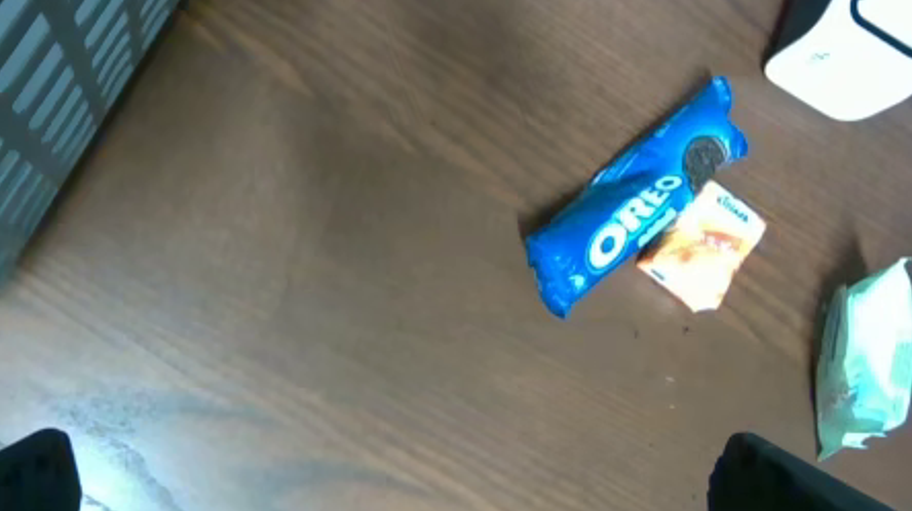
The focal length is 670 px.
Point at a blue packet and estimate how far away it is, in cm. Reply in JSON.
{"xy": [639, 191], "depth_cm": 41.2}
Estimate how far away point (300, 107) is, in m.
0.405
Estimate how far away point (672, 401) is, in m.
0.440
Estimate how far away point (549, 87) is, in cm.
44.7
